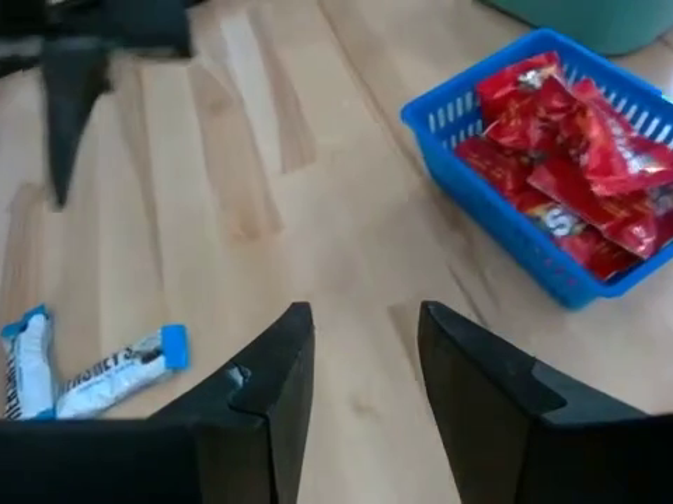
(1) How far would I have to move to get from point (x=435, y=482) to point (x=213, y=339) in a straight line?
a: 60.3 cm
b: 14.7 cm
c: 29.7 cm
d: 7.2 cm
Solution: b
(2) Is it more than 20 cm from the camera to point (x=504, y=230)?
a: No
b: Yes
Solution: b
(3) How distant is point (x=515, y=375) from point (x=449, y=108)?
a: 23.8 cm
b: 13.8 cm
c: 8.0 cm
Solution: a
(4) Does point (x=515, y=375) lie farther from the camera than point (x=617, y=212)?
a: Yes
b: No
Solution: b
(5) How far would I have to move to get from point (x=467, y=213) to point (x=504, y=230) in a straight line?
a: 29.0 cm
b: 4.5 cm
c: 15.6 cm
d: 8.4 cm
Solution: b
(6) Let me know how far beyond point (x=435, y=482) point (x=467, y=213) sits along the viewing direction.
a: 3.3 cm
b: 7.0 cm
Solution: b
